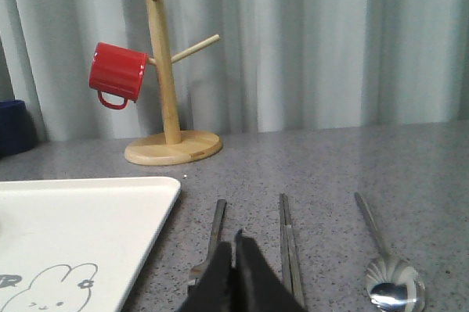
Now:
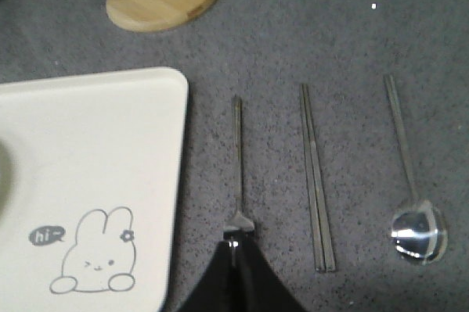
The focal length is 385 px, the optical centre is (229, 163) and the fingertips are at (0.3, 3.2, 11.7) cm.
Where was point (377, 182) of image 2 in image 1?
[351, 255]
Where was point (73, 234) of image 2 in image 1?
[29, 282]
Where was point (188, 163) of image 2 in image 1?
[166, 238]
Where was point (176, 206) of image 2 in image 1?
[144, 264]
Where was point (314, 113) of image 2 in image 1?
[291, 211]
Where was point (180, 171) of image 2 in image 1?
[155, 240]
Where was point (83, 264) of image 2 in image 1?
[28, 304]
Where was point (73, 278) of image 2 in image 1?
out of view
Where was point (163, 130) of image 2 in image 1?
[148, 216]
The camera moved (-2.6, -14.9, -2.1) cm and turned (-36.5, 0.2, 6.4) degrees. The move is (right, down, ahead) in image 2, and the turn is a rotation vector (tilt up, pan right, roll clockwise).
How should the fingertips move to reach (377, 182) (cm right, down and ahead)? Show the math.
Match in image 1: (351, 255)
Lens distortion: small
Without the rotation = (351, 255) rotated by (36.5, -0.2, -6.4) degrees = (353, -16)
Disparity in y = -16 - 182 = -198 px
Pixels from centre = -16 - 163 = -179 px
Depth = (focal length * move down - pixels from centre * move ahead) / disparity = (385 * (-14.9) - (-179) * (-2.1)) / (-198) = (-5736.5 - 375.9) / (-198) = -6112.4 / (-198) = 30.9 cm
Right of the camera = (x - centre x) * depth / focal length = (377 - 229) * 30.9 / 385 = 11.9 cm
Down from the camera = (y - centre y) * depth / focal length = (182 - 163) * 30.9 / 385 = 1.5 cm
Offset = (right, down, depth) - fingertips = (11.9, 1.5, 30.9) - (0.3, 3.2, 11.7) = (11.6, -1.7, 19.2) cm
Between the fingers? no
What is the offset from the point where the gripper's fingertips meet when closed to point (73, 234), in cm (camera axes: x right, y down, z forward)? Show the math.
Match in image 1: (29, 282)
Lens distortion: small
Without the rotation = (29, 282) rotated by (36.5, -0.2, -6.4) degrees = (29, 51)
Disparity in y = 51 - 234 = -183 px
Pixels from centre = 51 - 163 = -112 px
Depth = (focal length * move down - pixels from centre * move ahead) / disparity = (385 * (-14.9) - (-112) * (-2.1)) / (-183) = (-5736.5 - 235.2) / (-183) = -5971.7 / (-183) = 32.6 cm
Right of the camera ~ -13.1 cm
Down from the camera ~ 6.1 cm
Offset = (right, down, depth) - fingertips = (-13.1, 6.1, 32.6) - (0.3, 3.2, 11.7) = (-13.4, 2.9, 20.9) cm
Between the fingers? no
